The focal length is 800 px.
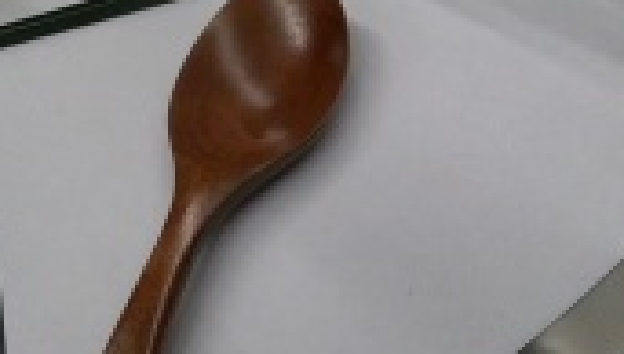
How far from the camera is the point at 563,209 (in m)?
0.166

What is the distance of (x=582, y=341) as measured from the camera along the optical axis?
0.474 feet

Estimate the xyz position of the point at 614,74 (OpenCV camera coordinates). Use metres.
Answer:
(0.072, -0.024, 0.190)

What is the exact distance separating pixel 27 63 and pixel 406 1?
0.109 meters

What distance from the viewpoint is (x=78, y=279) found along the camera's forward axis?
0.563 feet

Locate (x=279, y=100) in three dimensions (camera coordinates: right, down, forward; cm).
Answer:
(-0.8, -1.8, 18.4)

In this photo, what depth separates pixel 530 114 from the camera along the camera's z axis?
185mm

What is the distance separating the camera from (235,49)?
7.60 inches

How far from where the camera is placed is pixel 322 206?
176 millimetres

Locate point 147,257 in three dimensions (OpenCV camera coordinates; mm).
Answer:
(-36, 18, 173)

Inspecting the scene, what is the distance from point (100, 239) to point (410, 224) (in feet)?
0.228

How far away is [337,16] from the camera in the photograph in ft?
0.642

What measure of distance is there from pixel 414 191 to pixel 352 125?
0.083 feet

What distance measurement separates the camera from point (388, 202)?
0.174 metres

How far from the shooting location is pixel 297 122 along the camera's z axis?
18.1 centimetres
